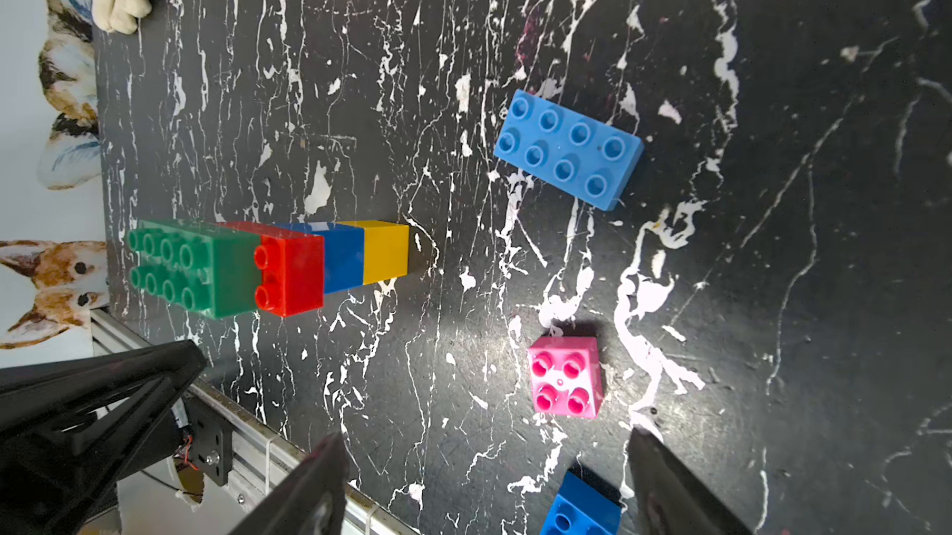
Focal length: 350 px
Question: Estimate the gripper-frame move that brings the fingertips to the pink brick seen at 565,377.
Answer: Right by 3.4 centimeters; down by 4.1 centimeters; forward by 6.5 centimeters.

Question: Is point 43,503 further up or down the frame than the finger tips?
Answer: Down.

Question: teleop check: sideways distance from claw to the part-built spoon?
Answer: Left by 9.6 centimeters.

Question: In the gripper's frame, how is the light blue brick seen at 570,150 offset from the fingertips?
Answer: Right by 3.4 centimeters; up by 5.3 centimeters; forward by 10.0 centimeters.

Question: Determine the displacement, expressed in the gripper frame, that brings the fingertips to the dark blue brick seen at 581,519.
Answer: Right by 4.3 centimeters; down by 10.3 centimeters; forward by 3.8 centimeters.

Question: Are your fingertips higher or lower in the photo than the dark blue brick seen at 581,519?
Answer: Higher.

